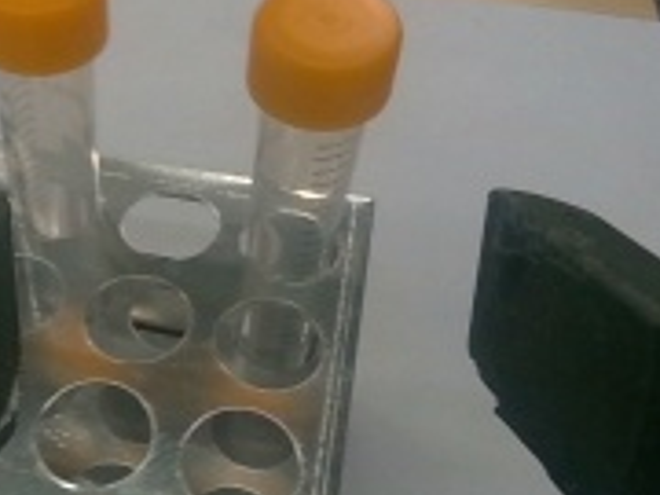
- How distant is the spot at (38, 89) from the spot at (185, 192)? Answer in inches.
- approximately 1.8 inches
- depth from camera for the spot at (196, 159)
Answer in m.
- approximately 0.271 metres
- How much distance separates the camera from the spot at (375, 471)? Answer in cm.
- approximately 20.8 centimetres
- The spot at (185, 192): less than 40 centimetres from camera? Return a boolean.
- true
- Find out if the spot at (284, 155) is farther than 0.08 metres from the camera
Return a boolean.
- true
